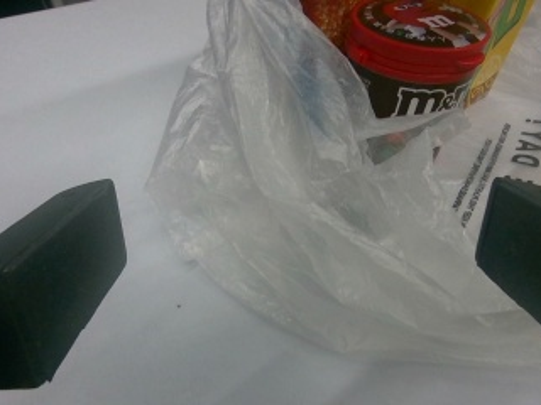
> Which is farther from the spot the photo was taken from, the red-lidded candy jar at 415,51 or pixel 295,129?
red-lidded candy jar at 415,51
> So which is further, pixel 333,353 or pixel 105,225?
pixel 333,353
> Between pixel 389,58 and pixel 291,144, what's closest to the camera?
pixel 291,144
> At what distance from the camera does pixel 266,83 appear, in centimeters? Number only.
13.9
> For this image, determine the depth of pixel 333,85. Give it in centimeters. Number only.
13.5
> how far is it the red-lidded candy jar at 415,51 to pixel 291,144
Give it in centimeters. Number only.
7.3
